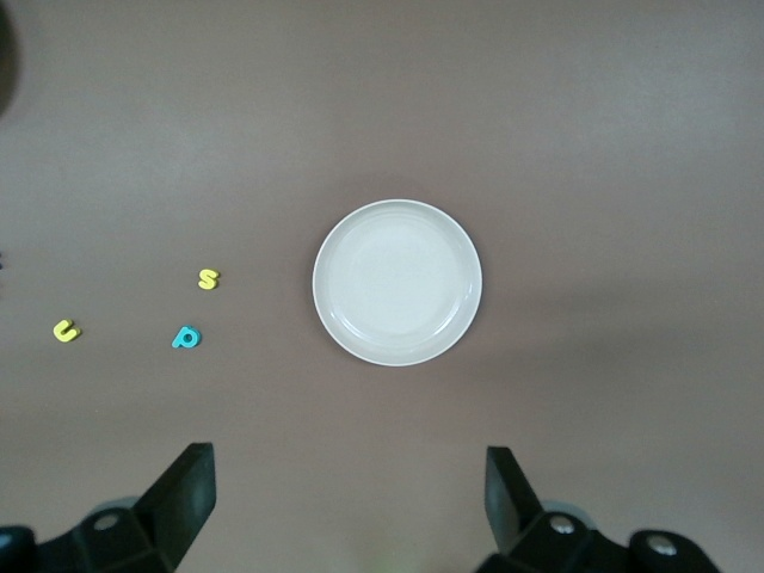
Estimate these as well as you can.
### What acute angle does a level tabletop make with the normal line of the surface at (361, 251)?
87 deg

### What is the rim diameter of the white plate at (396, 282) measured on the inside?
19 centimetres

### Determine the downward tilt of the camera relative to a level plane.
81 deg

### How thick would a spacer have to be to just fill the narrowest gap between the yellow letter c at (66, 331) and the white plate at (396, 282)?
29 centimetres

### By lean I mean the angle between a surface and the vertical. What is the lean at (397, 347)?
68 deg

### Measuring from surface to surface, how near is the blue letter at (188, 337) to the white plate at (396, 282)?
15 centimetres

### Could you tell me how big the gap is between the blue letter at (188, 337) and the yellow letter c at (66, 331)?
11 centimetres

